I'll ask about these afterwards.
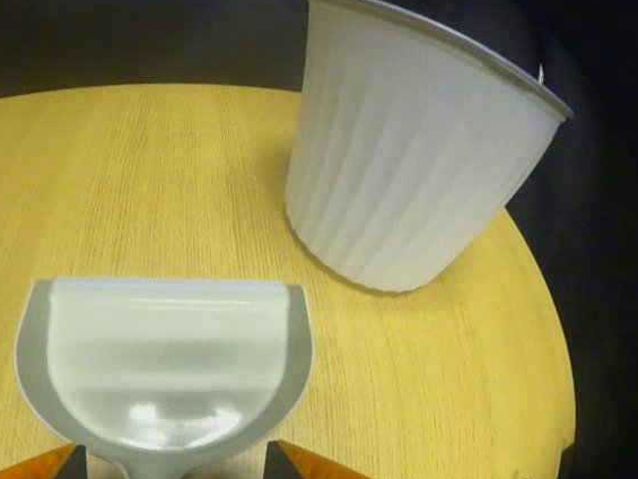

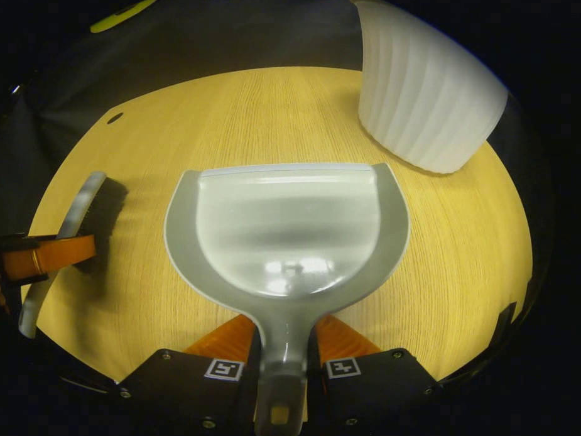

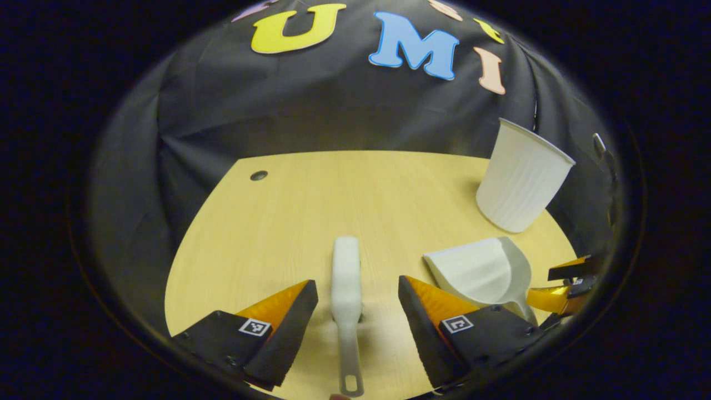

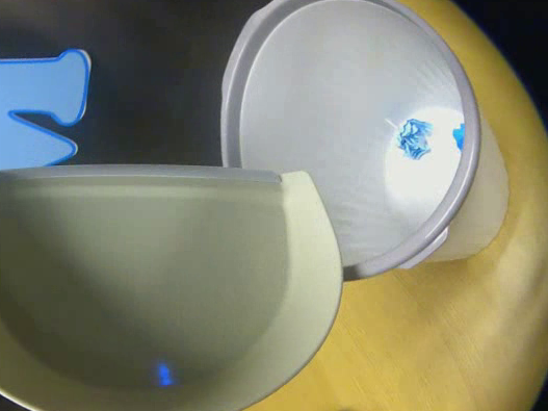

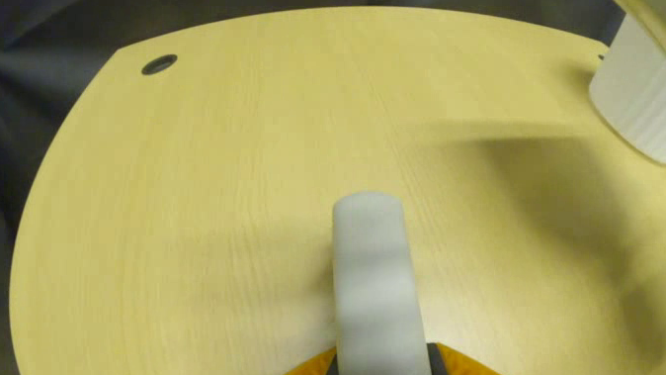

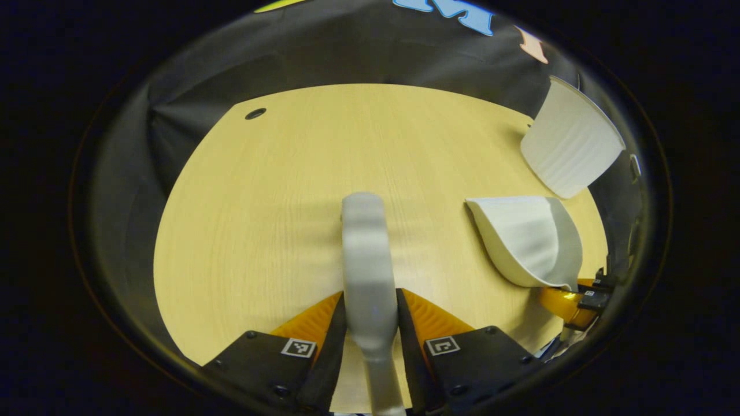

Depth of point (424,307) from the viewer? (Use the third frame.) That's 3 inches.
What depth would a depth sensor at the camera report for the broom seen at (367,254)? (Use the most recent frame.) Somewhere near 5 inches.
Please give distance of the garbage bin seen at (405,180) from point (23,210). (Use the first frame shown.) That's roughly 12 inches.
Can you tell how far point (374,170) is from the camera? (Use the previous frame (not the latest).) About 9 inches.
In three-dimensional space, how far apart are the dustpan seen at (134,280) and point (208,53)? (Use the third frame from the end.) I'd say 17 inches.
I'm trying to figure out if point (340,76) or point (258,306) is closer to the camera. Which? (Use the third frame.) Looks like point (258,306).
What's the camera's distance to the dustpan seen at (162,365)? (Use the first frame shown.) I'd say 8 inches.
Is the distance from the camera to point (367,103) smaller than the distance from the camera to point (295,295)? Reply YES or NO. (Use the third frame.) NO
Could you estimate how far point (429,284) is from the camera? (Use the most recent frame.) Point (429,284) sits about 6 inches away.
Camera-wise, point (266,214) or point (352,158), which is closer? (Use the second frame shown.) Point (266,214) is in front.
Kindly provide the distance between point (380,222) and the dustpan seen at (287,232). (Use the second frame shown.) Straight line: 3 inches.
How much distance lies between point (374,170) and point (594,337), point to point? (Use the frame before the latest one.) It comes to 9 inches.
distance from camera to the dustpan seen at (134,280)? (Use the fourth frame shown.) Its depth is about 6 inches.
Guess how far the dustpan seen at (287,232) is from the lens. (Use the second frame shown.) The camera is 6 inches from the dustpan seen at (287,232).
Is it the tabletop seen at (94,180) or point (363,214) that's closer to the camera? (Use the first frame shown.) Point (363,214), I think.
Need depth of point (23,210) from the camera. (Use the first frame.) The camera is 10 inches from point (23,210).
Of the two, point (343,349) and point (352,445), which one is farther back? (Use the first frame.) Point (343,349) sits farther back.
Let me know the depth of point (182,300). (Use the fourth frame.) 6 inches from the camera.
